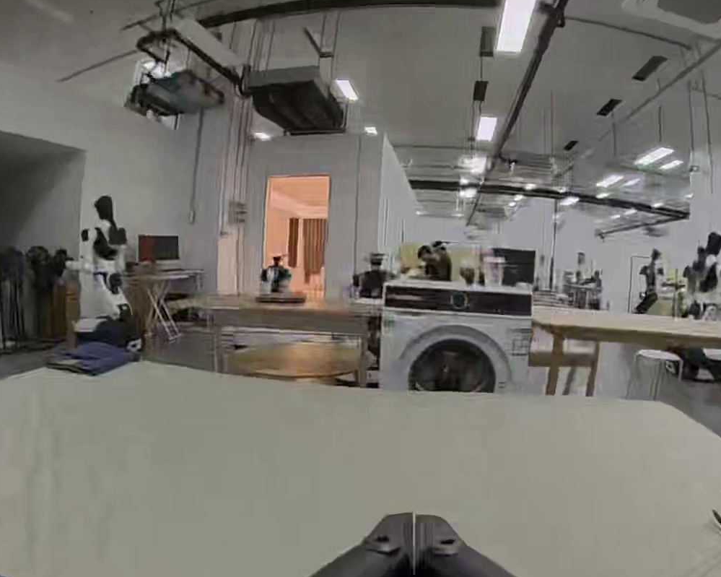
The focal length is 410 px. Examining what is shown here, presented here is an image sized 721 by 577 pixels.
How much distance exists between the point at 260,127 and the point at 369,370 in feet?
20.54

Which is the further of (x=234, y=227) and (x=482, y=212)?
(x=482, y=212)

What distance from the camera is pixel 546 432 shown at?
0.80 meters

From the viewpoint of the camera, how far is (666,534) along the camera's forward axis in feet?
1.26

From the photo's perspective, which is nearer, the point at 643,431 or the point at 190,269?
the point at 643,431

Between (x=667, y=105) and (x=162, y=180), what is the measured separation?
8524 millimetres

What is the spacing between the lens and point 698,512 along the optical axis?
0.42 meters

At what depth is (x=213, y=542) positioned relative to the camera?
16.76 inches

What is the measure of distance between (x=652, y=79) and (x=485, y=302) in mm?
7802

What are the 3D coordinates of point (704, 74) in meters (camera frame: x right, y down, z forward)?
(5.391, -3.774, 4.521)

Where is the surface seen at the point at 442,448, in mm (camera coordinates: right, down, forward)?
(157, 309, 742)

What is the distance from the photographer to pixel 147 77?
5.06 meters

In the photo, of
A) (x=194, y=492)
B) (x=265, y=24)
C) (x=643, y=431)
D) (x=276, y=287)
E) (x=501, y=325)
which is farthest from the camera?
(x=265, y=24)

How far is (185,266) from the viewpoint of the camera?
20.536 feet

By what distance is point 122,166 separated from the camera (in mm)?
4998

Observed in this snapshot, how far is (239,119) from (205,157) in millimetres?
840

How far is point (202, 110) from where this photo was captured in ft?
19.94

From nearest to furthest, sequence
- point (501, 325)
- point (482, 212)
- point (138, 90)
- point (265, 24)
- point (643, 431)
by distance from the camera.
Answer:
point (643, 431), point (501, 325), point (138, 90), point (265, 24), point (482, 212)

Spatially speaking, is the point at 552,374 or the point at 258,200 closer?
the point at 552,374

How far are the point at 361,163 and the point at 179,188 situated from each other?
9.720 feet

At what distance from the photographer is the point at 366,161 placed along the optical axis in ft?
21.32

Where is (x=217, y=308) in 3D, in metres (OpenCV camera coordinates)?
(-0.623, 0.077, 1.727)

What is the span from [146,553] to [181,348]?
4.24 meters
